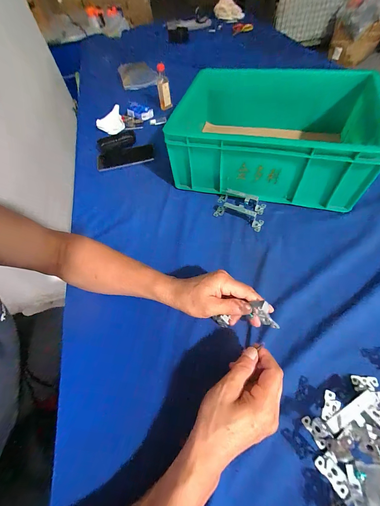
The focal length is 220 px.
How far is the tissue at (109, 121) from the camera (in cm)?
69.6
